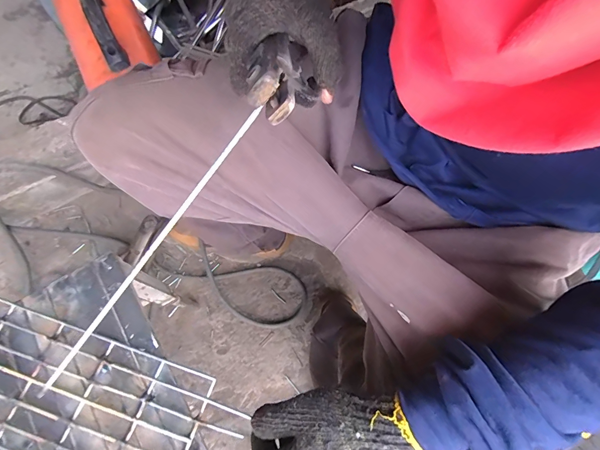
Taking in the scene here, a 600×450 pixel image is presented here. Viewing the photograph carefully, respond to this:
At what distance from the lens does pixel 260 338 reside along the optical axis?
2.354 feet

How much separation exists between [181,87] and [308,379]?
0.59 m

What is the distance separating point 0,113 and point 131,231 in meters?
0.88

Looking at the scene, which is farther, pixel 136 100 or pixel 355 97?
pixel 355 97

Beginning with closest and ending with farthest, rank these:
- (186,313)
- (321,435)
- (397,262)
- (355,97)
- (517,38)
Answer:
(517,38), (321,435), (397,262), (355,97), (186,313)

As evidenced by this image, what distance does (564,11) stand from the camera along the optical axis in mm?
124

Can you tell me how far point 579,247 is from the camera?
1.100ft

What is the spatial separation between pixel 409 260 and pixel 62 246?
0.79 m

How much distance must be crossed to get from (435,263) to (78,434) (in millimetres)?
362

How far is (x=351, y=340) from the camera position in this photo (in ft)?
1.68

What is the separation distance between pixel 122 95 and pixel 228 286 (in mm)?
500

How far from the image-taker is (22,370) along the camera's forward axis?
0.33m

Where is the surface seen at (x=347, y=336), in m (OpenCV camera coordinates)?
(0.075, 0.177, 0.534)

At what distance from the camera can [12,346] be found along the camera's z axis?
331 millimetres

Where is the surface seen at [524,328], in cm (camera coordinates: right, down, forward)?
(16.3, 7.5, 24.5)

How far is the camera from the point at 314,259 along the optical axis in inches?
30.67

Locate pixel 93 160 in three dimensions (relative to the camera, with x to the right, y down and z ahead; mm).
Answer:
(-207, -64, 337)

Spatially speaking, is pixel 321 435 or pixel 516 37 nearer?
pixel 516 37

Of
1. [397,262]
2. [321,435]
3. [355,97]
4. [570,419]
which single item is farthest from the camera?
[355,97]

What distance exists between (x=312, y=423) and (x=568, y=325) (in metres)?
0.19

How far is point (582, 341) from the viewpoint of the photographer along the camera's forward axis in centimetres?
20.7

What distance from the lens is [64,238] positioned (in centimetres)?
77.2
